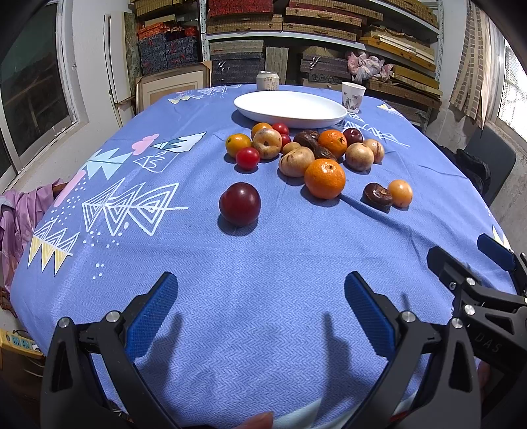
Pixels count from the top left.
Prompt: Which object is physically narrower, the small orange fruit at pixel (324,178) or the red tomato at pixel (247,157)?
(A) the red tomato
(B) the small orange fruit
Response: A

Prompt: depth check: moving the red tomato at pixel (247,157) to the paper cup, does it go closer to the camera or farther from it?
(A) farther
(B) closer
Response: A

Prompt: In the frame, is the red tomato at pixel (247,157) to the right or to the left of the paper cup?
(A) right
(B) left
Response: B

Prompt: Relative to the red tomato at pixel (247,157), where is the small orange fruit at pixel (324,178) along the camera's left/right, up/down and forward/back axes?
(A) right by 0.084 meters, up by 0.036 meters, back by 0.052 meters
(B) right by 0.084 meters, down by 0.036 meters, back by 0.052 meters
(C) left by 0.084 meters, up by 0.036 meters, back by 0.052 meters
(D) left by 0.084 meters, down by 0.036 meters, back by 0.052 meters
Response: B

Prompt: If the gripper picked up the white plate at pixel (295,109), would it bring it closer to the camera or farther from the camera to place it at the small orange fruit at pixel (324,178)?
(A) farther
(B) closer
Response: B

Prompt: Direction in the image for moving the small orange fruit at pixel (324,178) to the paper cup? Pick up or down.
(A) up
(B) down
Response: A

